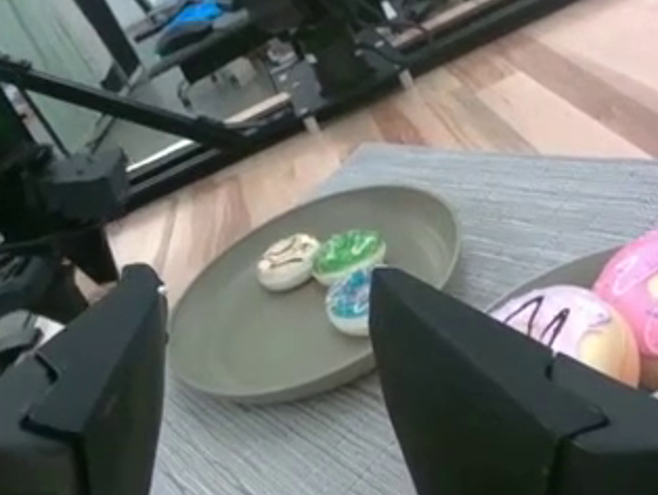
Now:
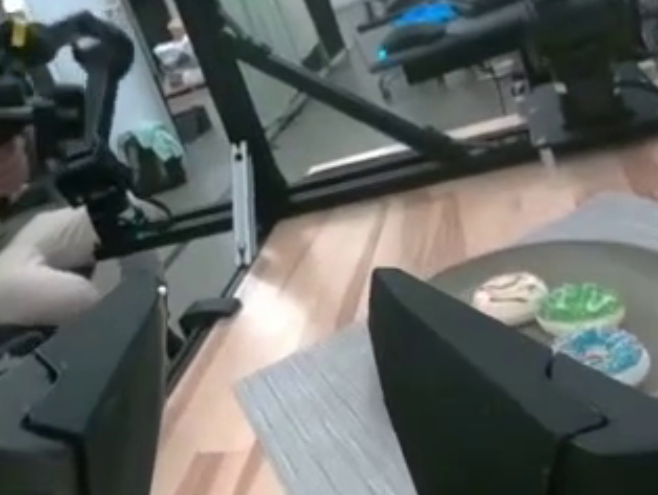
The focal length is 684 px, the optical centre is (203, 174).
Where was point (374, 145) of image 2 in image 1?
[161, 146]
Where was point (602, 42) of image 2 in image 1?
[336, 13]
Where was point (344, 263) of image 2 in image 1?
hidden
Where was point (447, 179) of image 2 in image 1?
[229, 163]
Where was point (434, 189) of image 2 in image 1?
[218, 176]
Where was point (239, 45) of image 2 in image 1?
out of view
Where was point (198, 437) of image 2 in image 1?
hidden
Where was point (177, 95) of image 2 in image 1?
out of view
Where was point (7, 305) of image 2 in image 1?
out of view
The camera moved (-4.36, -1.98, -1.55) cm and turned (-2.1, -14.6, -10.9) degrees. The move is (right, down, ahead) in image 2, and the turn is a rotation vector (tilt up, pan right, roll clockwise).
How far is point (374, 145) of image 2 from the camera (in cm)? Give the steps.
Same point in image 1: (161, 146)
Lens distortion: small
Without the rotation = (161, 146) rotated by (2.1, 14.6, 10.9) degrees = (345, 129)
Shift in x = 345 - 374 = -29 px
Pixels from centre = 345 - 203 = 142 px
Depth = (focal length * move right - pixels from centre * move ahead) / shift = (684 * (-4.36) - 142 * (-1.55)) / (-29) = (-2982.24 - (-220.1)) / (-29) = -2762.14 / (-29) = 95.2 cm
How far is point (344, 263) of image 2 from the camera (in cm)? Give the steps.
Same point in image 1: hidden, so can't triangulate
Depth ~ 65.5 cm
